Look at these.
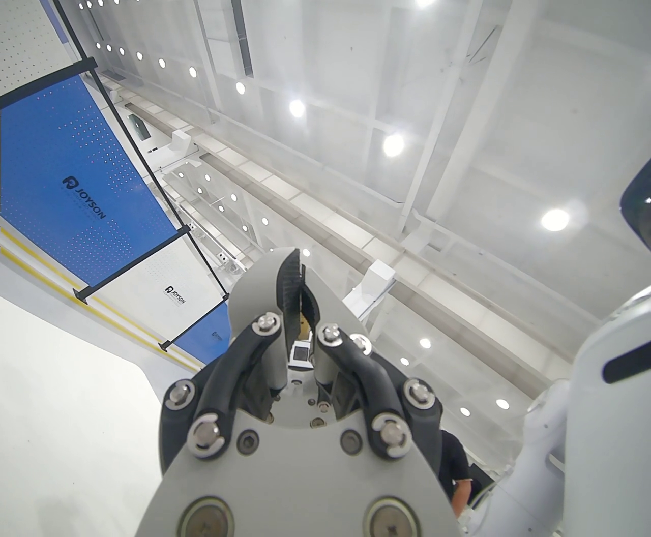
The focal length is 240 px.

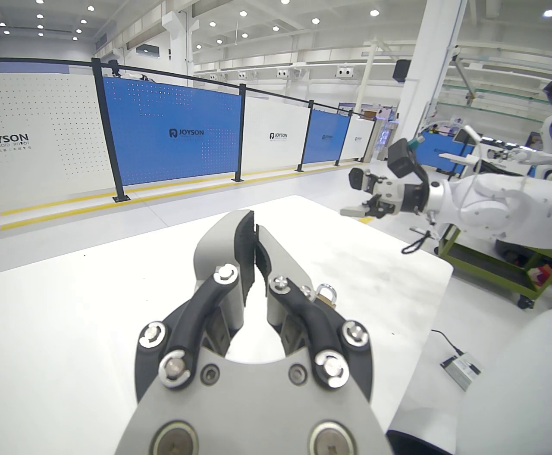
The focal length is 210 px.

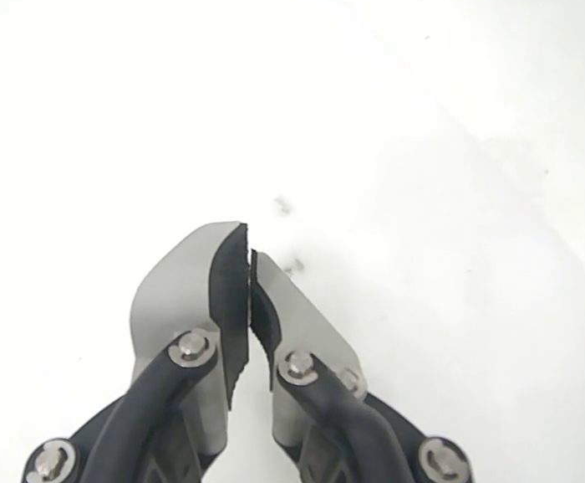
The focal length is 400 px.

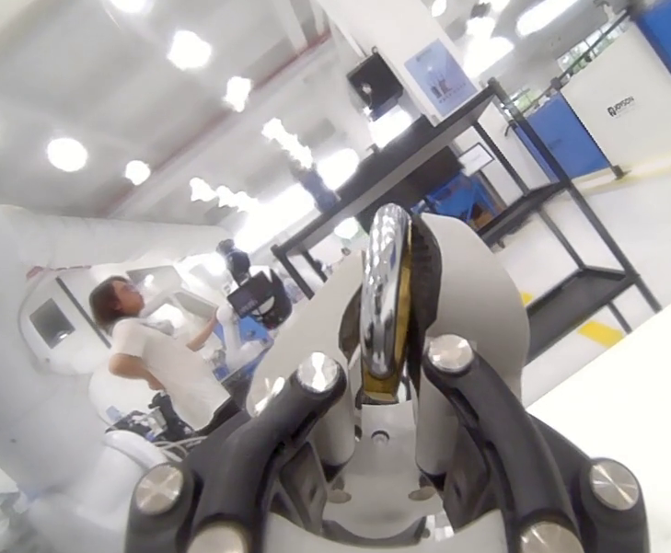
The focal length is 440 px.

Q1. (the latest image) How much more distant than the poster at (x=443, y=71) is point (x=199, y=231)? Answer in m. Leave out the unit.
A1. 3.47

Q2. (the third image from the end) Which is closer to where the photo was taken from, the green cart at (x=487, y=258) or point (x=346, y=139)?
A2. green cart at (x=487, y=258)

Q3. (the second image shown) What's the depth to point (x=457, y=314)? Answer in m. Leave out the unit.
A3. 1.21

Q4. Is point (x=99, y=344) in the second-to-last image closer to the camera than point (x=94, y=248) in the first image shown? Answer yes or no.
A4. Yes

